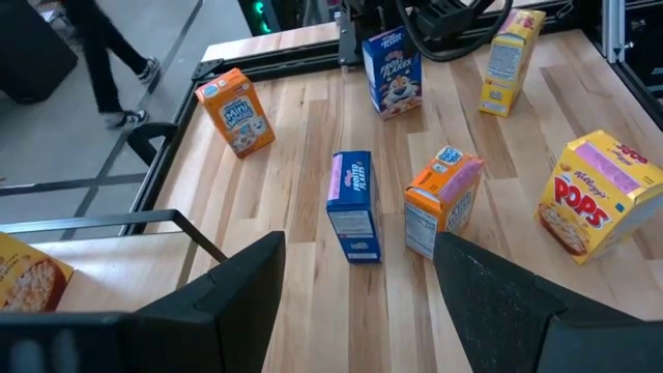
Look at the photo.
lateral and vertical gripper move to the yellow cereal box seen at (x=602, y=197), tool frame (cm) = 22.3 to the right, 5.0 down
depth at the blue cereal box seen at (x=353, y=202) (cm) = 31.2
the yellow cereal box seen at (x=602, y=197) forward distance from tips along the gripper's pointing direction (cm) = 17.3
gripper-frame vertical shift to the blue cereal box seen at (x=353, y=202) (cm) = 6.2 down
